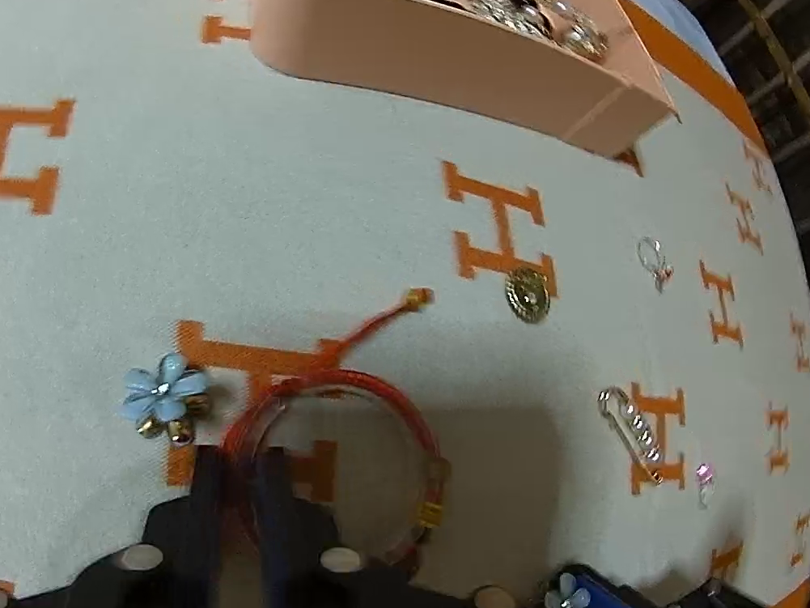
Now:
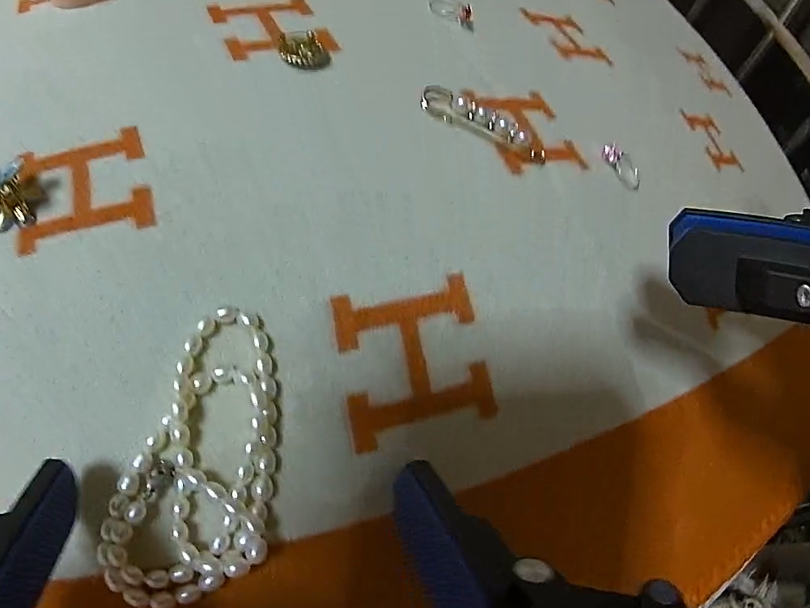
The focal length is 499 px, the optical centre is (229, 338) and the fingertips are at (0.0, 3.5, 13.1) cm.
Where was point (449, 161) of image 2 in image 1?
[594, 478]
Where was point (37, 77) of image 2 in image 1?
[213, 172]
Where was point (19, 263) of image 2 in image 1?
[163, 490]
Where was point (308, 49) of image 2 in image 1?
[532, 289]
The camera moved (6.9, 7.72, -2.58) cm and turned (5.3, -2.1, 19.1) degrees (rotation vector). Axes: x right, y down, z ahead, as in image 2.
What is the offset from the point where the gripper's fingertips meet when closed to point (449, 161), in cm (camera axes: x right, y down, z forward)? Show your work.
In image 1: (594, 478)
Lens distortion: too large to triangulate
Depth ≈ 15.7 cm
Right of the camera ≈ 7.8 cm
Down from the camera ≈ -6.3 cm
From the fingertips = (right, down, depth) − fingertips = (7.8, -6.3, 15.7) − (0.0, 3.5, 13.1) = (7.8, -9.8, 2.6) cm
Between the fingers? no
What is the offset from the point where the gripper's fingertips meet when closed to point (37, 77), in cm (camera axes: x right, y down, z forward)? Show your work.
In image 1: (213, 172)
Lens distortion: too large to triangulate
Depth ≈ 17.5 cm
Right of the camera ≈ -8.0 cm
Down from the camera ≈ -10.8 cm
From the fingertips = (right, down, depth) − fingertips = (-8.0, -10.8, 17.5) − (0.0, 3.5, 13.1) = (-8.0, -14.3, 4.4) cm
Between the fingers? no
